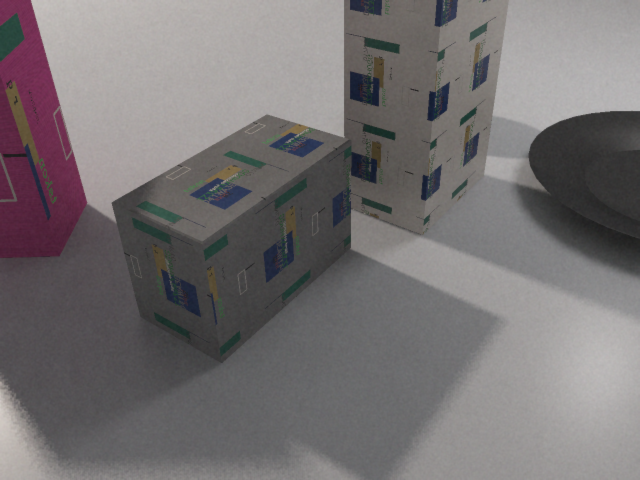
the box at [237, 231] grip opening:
0.097 m
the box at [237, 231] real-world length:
0.139 m
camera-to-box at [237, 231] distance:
0.307 m
